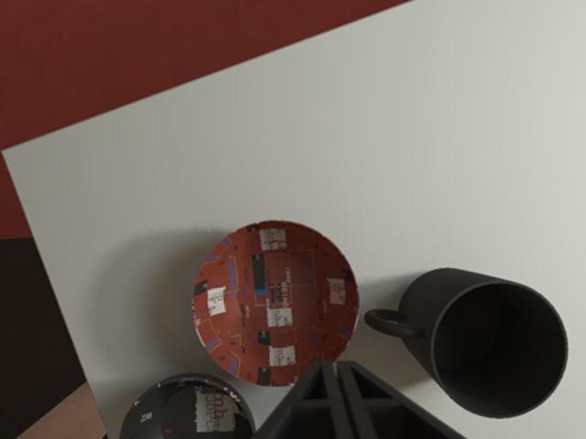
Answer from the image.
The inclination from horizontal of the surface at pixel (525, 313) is 89°.
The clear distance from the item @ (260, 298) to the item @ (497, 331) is 0.6 cm.
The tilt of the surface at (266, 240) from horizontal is 48°.
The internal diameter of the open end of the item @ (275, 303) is 13.2 cm.
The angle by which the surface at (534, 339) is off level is 89°.
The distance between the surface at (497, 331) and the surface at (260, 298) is 22.0 cm.
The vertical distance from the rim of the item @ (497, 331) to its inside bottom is 10.7 cm.
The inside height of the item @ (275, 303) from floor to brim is 6.0 cm.
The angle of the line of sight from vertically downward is 1°.
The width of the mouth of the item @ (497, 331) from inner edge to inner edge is 9.4 cm.
